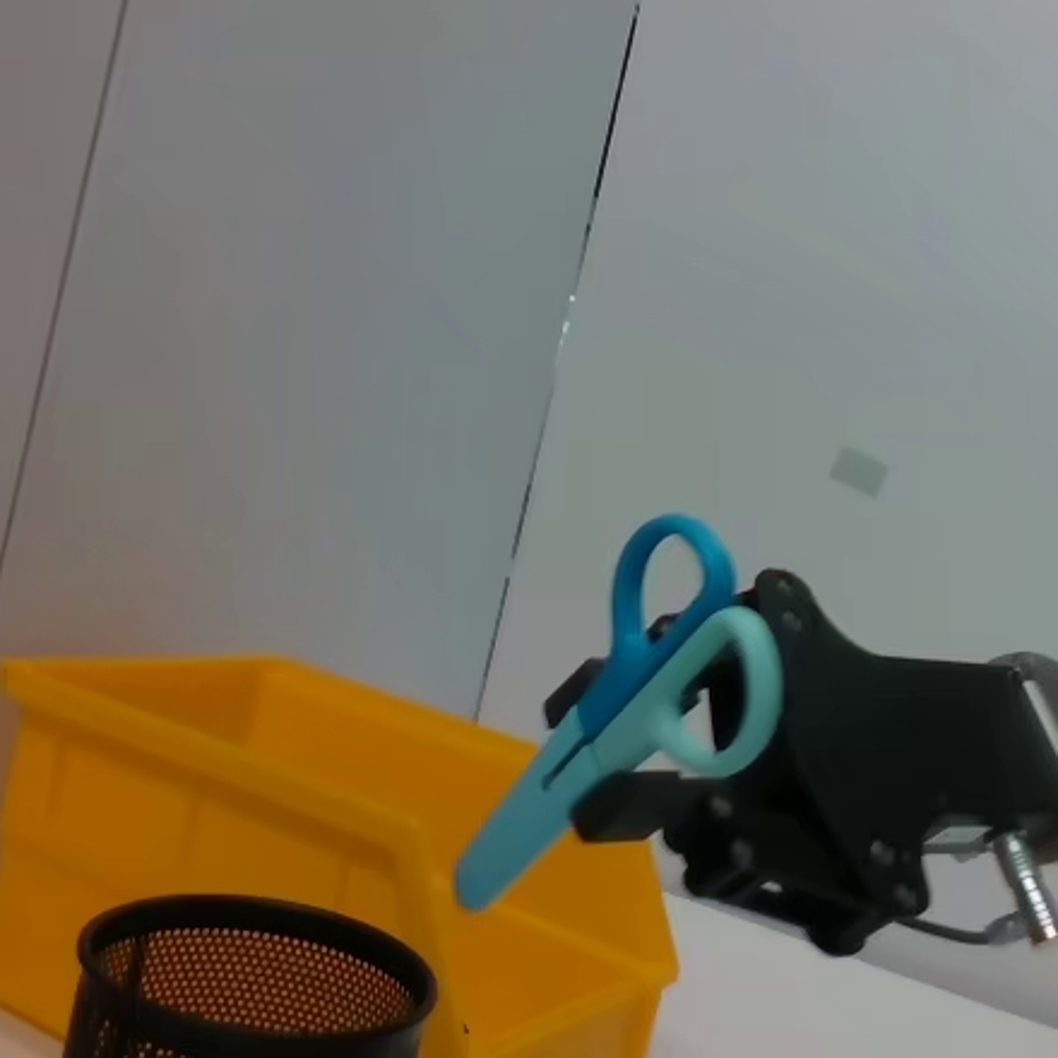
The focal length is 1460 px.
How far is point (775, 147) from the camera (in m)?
0.878
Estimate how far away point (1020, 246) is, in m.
0.830
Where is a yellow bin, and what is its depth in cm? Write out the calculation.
Position in the image: (212, 775)
Endpoints: (3, 837), (654, 875)
Span in pixels = √((654 − 3)² + (875 − 837)²) = 652 px
Physical span ≈ 23.0 cm
Distance = focal length × physical span ÷ span in pixels = 1460 × 23.0 ÷ 652 = 51.5 cm
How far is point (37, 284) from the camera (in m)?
0.524
